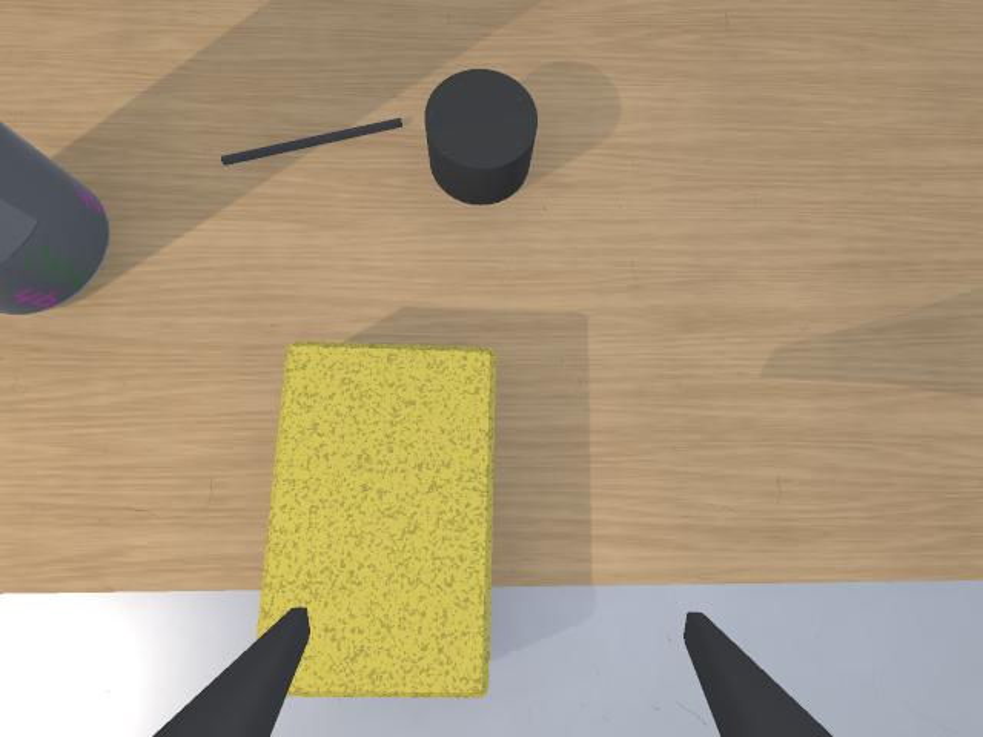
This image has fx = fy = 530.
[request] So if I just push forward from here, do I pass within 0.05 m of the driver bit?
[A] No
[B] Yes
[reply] A
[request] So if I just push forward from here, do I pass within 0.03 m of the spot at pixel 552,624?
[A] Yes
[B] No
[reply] B
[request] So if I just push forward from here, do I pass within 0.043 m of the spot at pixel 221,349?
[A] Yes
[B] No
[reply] B
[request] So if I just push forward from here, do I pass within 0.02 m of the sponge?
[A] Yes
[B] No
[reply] B
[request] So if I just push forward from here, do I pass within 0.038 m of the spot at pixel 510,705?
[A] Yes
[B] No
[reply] B
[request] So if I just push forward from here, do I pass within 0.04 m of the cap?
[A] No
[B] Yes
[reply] A
